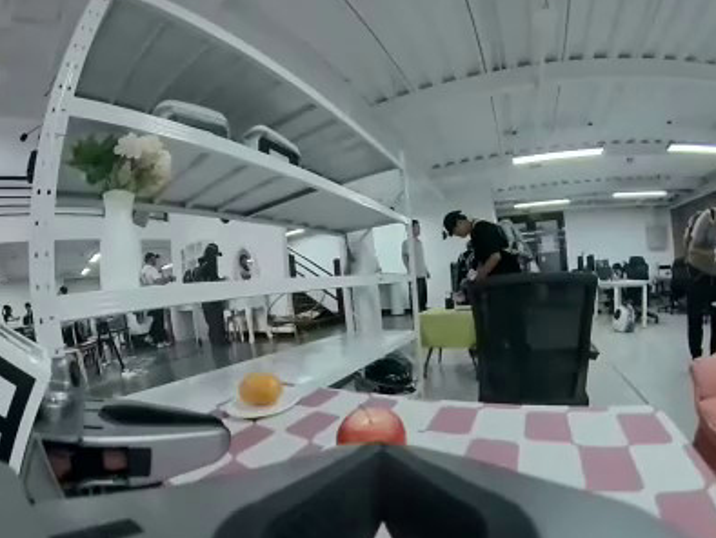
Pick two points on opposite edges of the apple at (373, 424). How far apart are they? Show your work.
Actual size ≈ 6.7 cm
Edges: (340, 424), (402, 424)
Size in the image = 402 - 340 = 62 px
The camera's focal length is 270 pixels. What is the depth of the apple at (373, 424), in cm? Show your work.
Distance = focal length * actual size / size in the image = 270 * 6.7 / 62 = 29.2 cm
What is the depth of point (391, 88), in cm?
218.5
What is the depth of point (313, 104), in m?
1.04
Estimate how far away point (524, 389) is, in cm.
110.6
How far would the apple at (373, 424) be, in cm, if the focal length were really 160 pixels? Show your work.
Distance = focal length * actual size / size in the image = 160 * 6.7 / 62 = 17.3 cm
